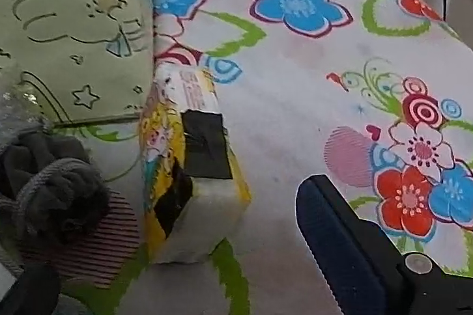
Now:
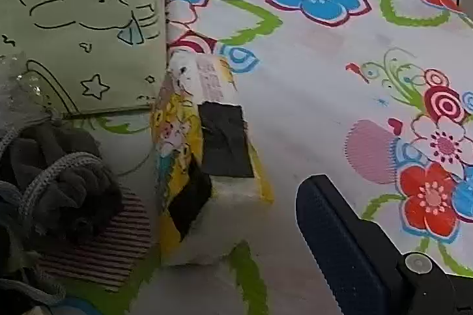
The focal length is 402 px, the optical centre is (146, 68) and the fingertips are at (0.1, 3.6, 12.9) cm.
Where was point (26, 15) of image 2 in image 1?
[20, 29]
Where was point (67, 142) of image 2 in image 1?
[57, 149]
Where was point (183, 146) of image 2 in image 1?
[167, 151]
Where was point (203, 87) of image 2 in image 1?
[186, 96]
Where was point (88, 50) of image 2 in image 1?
[79, 62]
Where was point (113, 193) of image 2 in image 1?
[100, 196]
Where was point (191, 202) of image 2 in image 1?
[174, 202]
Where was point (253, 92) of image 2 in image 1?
[236, 101]
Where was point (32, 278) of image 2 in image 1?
[26, 276]
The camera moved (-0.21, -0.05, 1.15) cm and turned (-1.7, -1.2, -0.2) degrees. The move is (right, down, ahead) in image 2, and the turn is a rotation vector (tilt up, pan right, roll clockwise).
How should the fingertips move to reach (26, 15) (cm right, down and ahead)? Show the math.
Same point in image 1: (20, 29)
Lens distortion: small
Corrected for the turn = (20, 29) rotated by (1.7, 1.2, 0.2) degrees = (29, 17)
Shift in x = 29 - 26 = 3 px, too small to triangulate
Estimated depth ~ 17.1 cm
Right of the camera ~ -5.3 cm
Down from the camera ~ -2.3 cm
From the fingertips = (right, down, depth) - fingertips = (-5.3, -2.3, 17.1) - (0.1, 3.6, 12.9) = (-5.4, -5.9, 4.2) cm
Is that point where the fingertips would close? no
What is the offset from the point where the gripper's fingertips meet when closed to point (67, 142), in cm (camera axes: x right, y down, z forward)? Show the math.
Same point in image 1: (57, 149)
Lens distortion: small
Corrected for the turn = (57, 149) rotated by (1.7, 1.2, 0.2) degrees = (66, 136)
Shift in y = 136 - 142 = -6 px, too small to triangulate
Estimated depth ~ 16.5 cm
Right of the camera = (x - centre x) * depth / focal length = (67 - 146) * 16.5 / 402 = -3.2 cm
Down from the camera = (y - centre y) * depth / focal length = (142 - 68) * 16.5 / 402 = 3.0 cm
From the fingertips = (right, down, depth) - fingertips = (-3.2, 3.0, 16.5) - (0.1, 3.6, 12.9) = (-3.3, -0.6, 3.6) cm
Is that point where the fingertips would close? no
